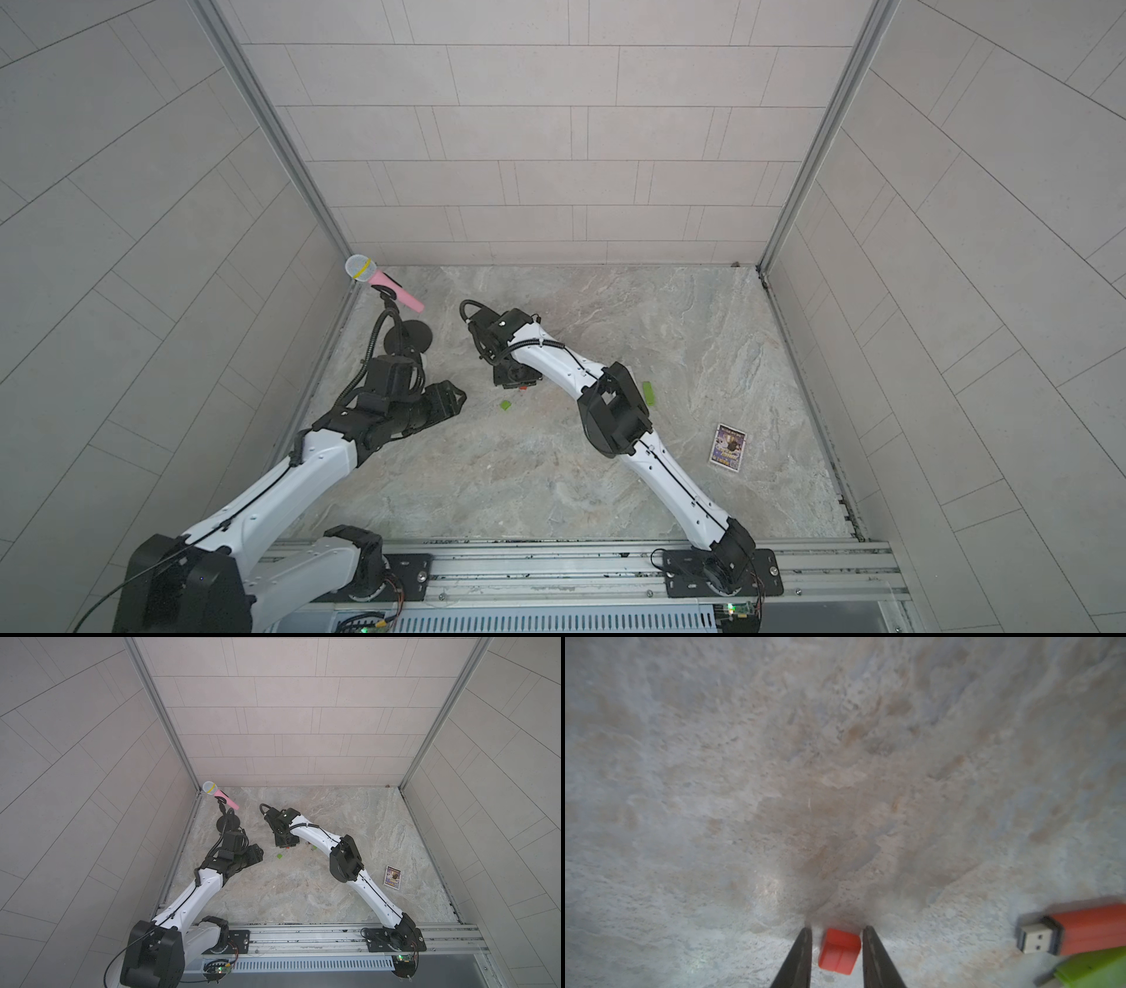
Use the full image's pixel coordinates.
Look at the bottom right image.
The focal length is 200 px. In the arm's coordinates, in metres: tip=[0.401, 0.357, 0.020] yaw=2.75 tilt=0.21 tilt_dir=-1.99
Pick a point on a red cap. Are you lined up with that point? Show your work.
Red cap: at (839, 951)
Going straight down, the gripper lands at: (838, 935)
Gap right in the picture ≈ 0.000 m
Gap up in the picture ≈ -0.003 m
Picture right, in the arm's axes = (cos(yaw), sin(yaw)) = (cos(2.75), sin(2.75)) = (-0.924, 0.382)
Picture up, in the arm's axes = (-sin(yaw), cos(yaw)) = (-0.382, -0.924)
Move = gap right × picture right + gap up × picture up = 0.000 × (-0.924, 0.382) + (-0.003) × (-0.382, -0.924) = (0.001, 0.003) m
Target = tip + move = (0.401, 0.357) + (0.001, 0.003) = (0.402, 0.360) m
Distance to move = √(0.001² + 0.003²) = 0.003 m
Lined up (within 0.02 m)? 0.003 < 0.02, so yes
